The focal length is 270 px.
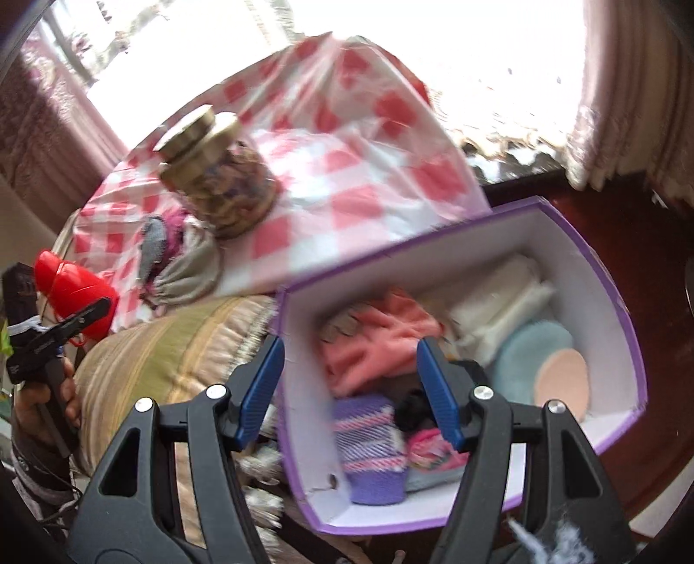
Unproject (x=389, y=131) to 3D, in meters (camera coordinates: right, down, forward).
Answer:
(0.052, -0.188, 0.313)

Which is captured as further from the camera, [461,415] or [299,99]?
[299,99]

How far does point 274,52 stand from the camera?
362 mm

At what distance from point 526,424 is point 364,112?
38.6 cm

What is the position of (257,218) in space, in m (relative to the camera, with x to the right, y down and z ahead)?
(-0.123, -0.075, 0.336)

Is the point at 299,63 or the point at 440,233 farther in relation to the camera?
the point at 299,63

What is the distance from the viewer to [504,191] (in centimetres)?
33.1

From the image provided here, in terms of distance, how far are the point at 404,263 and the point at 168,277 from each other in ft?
1.070

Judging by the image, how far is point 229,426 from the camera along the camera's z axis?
0.065m

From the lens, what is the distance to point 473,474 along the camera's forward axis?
4.5cm

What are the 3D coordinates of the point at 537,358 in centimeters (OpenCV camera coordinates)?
(20.1, 9.0, 22.4)

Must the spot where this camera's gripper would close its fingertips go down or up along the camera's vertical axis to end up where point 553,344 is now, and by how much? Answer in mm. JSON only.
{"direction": "down", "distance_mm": 41}

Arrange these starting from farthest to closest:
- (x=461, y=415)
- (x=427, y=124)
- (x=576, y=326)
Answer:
(x=427, y=124)
(x=576, y=326)
(x=461, y=415)

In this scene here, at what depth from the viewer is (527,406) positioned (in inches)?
2.65

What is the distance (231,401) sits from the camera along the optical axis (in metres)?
0.072

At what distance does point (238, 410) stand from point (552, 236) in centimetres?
29.8

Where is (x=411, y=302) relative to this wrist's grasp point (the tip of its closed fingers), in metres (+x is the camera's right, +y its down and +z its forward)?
(0.059, -0.009, 0.123)

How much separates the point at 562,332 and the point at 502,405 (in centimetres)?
24.8

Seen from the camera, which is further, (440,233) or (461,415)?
(440,233)

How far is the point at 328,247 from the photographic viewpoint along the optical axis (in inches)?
11.26

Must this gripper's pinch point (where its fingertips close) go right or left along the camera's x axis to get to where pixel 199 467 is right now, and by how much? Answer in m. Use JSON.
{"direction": "left", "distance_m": 0.038}

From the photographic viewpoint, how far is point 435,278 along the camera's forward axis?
0.281m

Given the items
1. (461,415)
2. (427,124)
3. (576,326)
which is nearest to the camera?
(461,415)

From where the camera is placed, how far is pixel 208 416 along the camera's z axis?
0.063 meters

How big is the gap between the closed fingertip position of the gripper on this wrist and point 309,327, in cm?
14.6

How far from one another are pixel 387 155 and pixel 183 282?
1.053 feet
